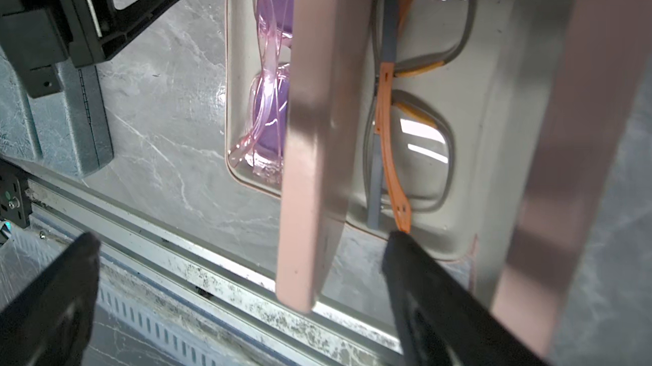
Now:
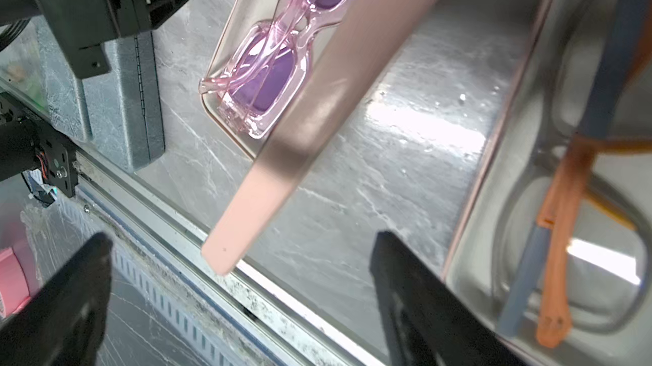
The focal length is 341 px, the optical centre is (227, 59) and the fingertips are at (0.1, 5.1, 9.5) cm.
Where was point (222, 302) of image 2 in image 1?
[179, 289]
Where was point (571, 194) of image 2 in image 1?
[385, 104]
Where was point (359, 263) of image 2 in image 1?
[280, 215]
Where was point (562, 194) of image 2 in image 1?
[381, 106]
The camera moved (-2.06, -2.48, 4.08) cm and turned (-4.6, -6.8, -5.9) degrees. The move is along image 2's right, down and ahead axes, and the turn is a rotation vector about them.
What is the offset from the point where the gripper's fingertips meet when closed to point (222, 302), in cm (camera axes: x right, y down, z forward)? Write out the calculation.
Same point in image 1: (179, 289)
Lens distortion: small
Without the rotation = (179, 289) rotated by (4.6, 6.8, 5.9) degrees = (200, 245)
Parallax in y = 245 − 302 = -57 px
Pixels from centre = 245 − 59 = 186 px
Depth = (focal length × move down − pixels from centre × move ahead) / parallax = (341 × (-2.48) − 186 × 4.08) / (-57) = (-845.68 − 758.88) / (-57) = -1604.56 / (-57) = 28.2 cm
Right of the camera ≈ -0.5 cm
Down from the camera ≈ 18.9 cm
Offset = (right, down, depth) − fingertips = (-0.5, 18.9, 28.2) − (0.1, 5.1, 9.5) = (-0.6, 13.8, 18.7) cm
If I closed now, would that point be between the fingertips? no
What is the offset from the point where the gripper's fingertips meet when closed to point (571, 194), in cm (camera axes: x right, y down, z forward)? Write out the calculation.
Same point in image 1: (385, 104)
Lens distortion: small
Without the rotation = (385, 104) rotated by (4.6, 6.8, 5.9) degrees = (431, 97)
Parallax in x = 431 − 571 = -140 px
Pixels from centre = 431 − 227 = 204 px
Depth = (focal length × move right − pixels from centre × move ahead) / parallax = (341 × (-2.06) − 204 × 4.08) / (-140) = (-702.46 − 832.32) / (-140) = -1534.78 / (-140) = 11.0 cm
Right of the camera ≈ 11.1 cm
Down from the camera ≈ 4.1 cm
Offset = (right, down, depth) − fingertips = (11.1, 4.1, 11.0) − (0.1, 5.1, 9.5) = (11.0, -1.0, 1.5) cm
If I closed now, would that point be between the fingertips? no
